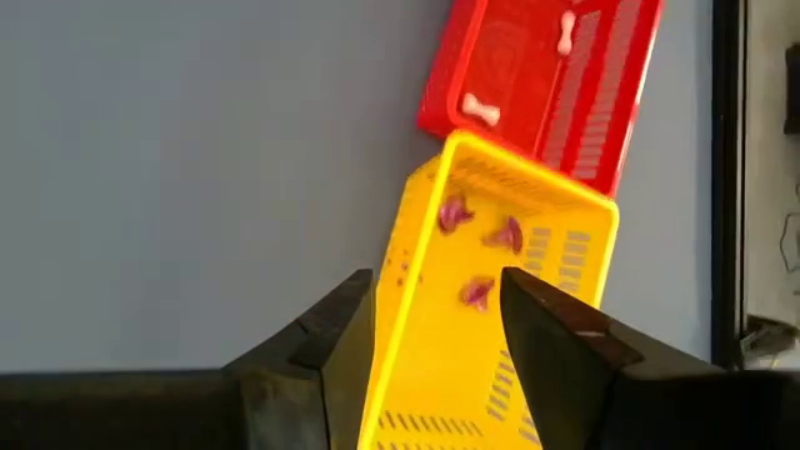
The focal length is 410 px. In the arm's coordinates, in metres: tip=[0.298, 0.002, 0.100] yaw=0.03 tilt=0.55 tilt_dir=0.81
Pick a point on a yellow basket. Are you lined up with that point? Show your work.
Yellow basket: pixel (445, 399)
Spot straight below the gripper: (335, 262)
Offset right in the image ≈ 0.067 m
Offset up in the image ≈ -0.083 m
Image right, in the arm's axes = (cos(yaw), sin(yaw)) = (cos(0.03), sin(0.03)) = (1.000, 0.030)
Image up, in the arm's axes = (-sin(yaw), cos(yaw)) = (-0.030, 1.000)
Move = offset right * image right + offset up * image up = 0.067 * (1.000, 0.030) + (-0.083) * (-0.030, 1.000) = (0.069, -0.081) m
Target = tip + move = (0.298, 0.002) + (0.069, -0.081) = (0.367, -0.079) m
Length of the move = sqrt(0.069^2 + (-0.081)^2) = 0.106 m
Lined up (within 0.02 m)? 0.106 >= 0.02, so no
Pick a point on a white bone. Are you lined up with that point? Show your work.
White bone: pixel (473, 108)
Spot straight below the gripper: (335, 262)
Offset right in the image ≈ 0.081 m
Offset up in the image ≈ 0.088 m
Image right, in the arm's axes = (cos(yaw), sin(yaw)) = (cos(0.03), sin(0.03)) = (1.000, 0.030)
Image up, in the arm's axes = (-sin(yaw), cos(yaw)) = (-0.030, 1.000)
Move = offset right * image right + offset up * image up = 0.081 * (1.000, 0.030) + 0.088 * (-0.030, 1.000) = (0.078, 0.090) m
Target = tip + move = (0.298, 0.002) + (0.078, 0.090) = (0.376, 0.092) m
Length of the move = sqrt(0.078^2 + 0.090^2) = 0.119 m
Lined up (within 0.02 m)? 0.119 >= 0.02, so no
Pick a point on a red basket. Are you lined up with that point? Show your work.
Red basket: pixel (565, 98)
Spot straight below the gripper: (335, 262)
Offset right in the image ≈ 0.149 m
Offset up in the image ≈ 0.102 m
Image right, in the arm's axes = (cos(yaw), sin(yaw)) = (cos(0.03), sin(0.03)) = (1.000, 0.030)
Image up, in the arm's axes = (-sin(yaw), cos(yaw)) = (-0.030, 1.000)
Move = offset right * image right + offset up * image up = 0.149 * (1.000, 0.030) + 0.102 * (-0.030, 1.000) = (0.146, 0.106) m
Target = tip + move = (0.298, 0.002) + (0.146, 0.106) = (0.444, 0.108) m
Length of the move = sqrt(0.146^2 + 0.106^2) = 0.180 m
Lined up (within 0.02 m)? 0.180 >= 0.02, so no
